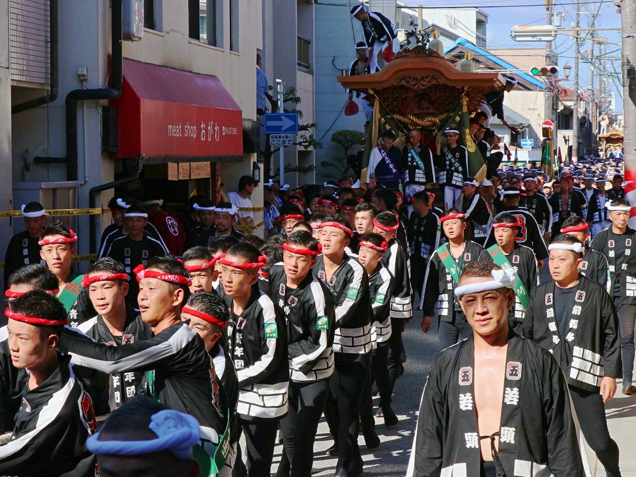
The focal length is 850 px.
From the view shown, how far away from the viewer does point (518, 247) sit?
903 centimetres

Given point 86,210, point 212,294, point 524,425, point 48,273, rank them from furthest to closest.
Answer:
1. point 86,210
2. point 48,273
3. point 212,294
4. point 524,425

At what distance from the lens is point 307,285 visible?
6.24m

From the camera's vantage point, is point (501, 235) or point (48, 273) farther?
point (501, 235)

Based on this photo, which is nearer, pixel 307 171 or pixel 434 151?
pixel 434 151

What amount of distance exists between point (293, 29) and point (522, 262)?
64.8 feet

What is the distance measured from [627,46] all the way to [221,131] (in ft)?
21.0

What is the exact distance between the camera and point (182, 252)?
450 inches

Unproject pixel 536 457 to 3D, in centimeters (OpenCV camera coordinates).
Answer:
(98, 98, 380)

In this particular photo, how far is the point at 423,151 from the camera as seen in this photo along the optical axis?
1766 cm

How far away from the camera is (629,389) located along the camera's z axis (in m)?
9.27

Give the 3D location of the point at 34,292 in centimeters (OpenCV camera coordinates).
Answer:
(-132, 25, 403)

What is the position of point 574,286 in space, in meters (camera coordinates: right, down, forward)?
(1.94, 0.36, 6.40)

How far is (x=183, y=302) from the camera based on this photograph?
15.4 feet

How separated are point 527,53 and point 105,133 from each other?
68560 mm

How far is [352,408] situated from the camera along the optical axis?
6829 millimetres

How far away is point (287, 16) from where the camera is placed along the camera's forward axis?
26.8m

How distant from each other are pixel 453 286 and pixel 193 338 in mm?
4564

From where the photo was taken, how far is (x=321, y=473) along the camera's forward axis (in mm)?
6954

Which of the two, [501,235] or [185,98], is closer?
[501,235]

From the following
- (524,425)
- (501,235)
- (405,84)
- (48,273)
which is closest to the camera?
(524,425)

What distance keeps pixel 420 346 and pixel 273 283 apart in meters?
5.55

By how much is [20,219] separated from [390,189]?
6340 mm
